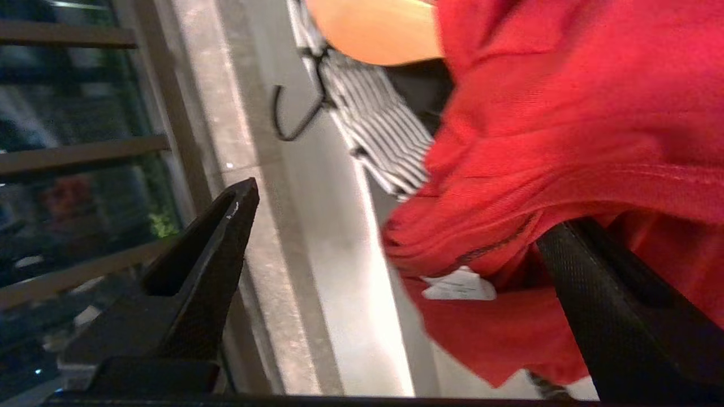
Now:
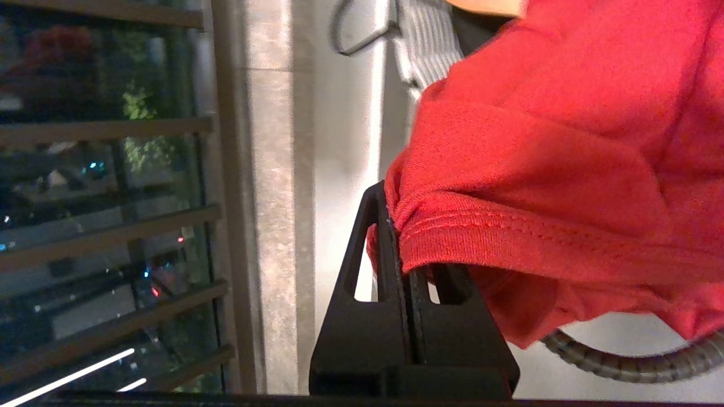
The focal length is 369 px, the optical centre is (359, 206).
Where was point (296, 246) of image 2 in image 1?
[308, 340]
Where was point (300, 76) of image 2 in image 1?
[270, 167]
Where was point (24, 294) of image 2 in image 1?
out of view
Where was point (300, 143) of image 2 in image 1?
[287, 232]
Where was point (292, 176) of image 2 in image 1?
[286, 267]
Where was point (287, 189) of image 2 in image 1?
[285, 283]
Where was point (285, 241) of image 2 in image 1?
[296, 337]
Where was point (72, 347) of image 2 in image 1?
out of view
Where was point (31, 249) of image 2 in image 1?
out of view
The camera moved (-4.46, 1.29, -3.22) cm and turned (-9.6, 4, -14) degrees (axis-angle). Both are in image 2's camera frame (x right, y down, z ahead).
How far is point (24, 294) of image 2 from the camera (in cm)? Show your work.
Match in image 1: out of view, so can't triangulate
Estimated depth ≈ 40.4 cm
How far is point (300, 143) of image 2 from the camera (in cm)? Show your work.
Match in image 1: (287, 232)
Lens distortion: small
Corrected for the turn = (287, 232) rotated by (9.6, -4, 14) degrees = (263, 149)
Shift in x = 263 - 300 = -37 px
Pixels from centre = 263 - 359 = -96 px
Depth = (focal length * move right - pixels from centre * move ahead) / shift = (369 * (-4.46) - (-96) * (-3.22)) / (-37) = (-1645.74 - 309.12) / (-37) = -1954.86 / (-37) = 52.8 cm
